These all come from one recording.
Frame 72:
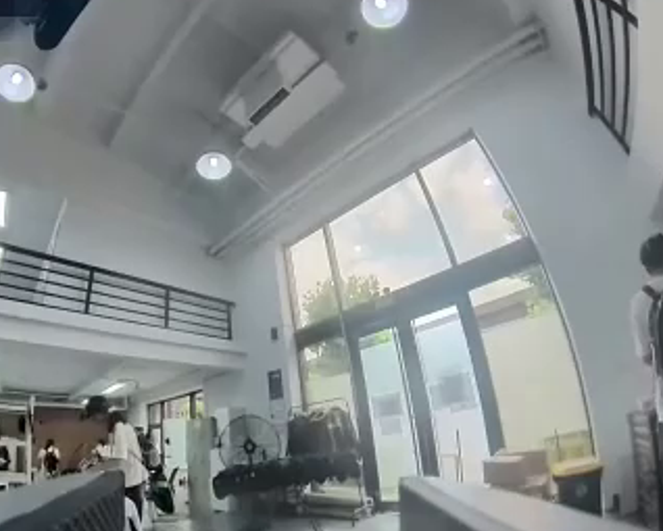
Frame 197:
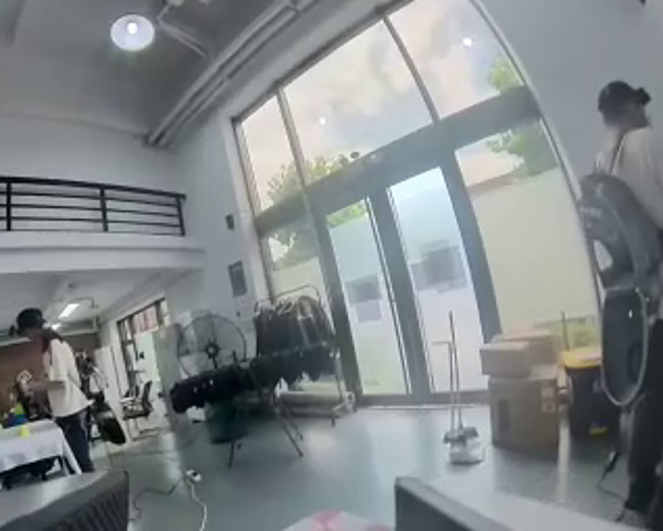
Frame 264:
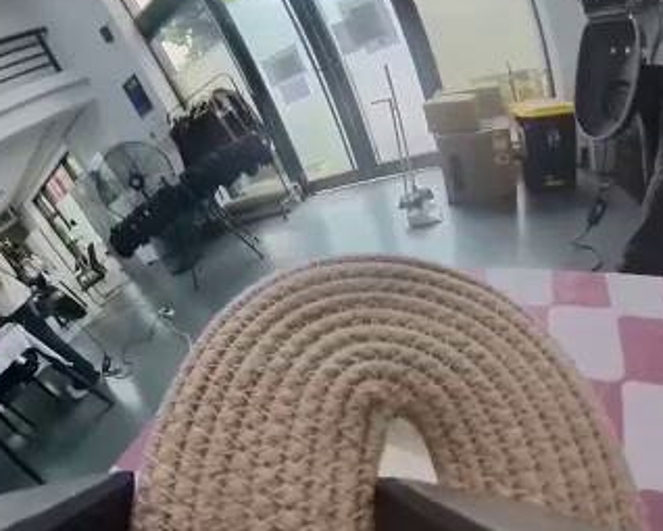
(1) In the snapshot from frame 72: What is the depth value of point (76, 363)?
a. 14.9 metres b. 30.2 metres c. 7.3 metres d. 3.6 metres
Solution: d. 3.6 metres
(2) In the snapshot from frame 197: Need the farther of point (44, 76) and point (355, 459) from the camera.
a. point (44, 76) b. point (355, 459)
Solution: a. point (44, 76)
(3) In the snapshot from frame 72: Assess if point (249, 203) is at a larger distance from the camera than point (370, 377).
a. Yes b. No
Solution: a. Yes
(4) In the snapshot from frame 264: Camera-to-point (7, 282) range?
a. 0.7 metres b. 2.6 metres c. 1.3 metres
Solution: c. 1.3 metres
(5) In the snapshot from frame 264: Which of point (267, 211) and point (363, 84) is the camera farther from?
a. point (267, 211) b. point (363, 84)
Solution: a. point (267, 211)
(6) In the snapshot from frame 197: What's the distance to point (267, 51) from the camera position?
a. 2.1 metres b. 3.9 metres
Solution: b. 3.9 metres
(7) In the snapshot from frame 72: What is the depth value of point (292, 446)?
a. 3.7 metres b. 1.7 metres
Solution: a. 3.7 metres
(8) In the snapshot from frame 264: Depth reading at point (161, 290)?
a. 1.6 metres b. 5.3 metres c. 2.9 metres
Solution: c. 2.9 metres
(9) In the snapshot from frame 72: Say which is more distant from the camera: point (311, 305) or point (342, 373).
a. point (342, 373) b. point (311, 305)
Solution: b. point (311, 305)
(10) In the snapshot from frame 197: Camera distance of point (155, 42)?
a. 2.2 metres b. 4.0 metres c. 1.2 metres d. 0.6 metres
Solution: b. 4.0 metres
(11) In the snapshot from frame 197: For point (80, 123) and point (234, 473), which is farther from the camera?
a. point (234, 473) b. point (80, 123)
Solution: b. point (80, 123)
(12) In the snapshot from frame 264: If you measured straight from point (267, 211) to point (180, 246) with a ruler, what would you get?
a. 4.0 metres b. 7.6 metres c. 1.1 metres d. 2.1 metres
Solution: c. 1.1 metres
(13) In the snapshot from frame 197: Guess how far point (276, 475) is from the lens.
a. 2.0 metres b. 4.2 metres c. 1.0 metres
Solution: a. 2.0 metres
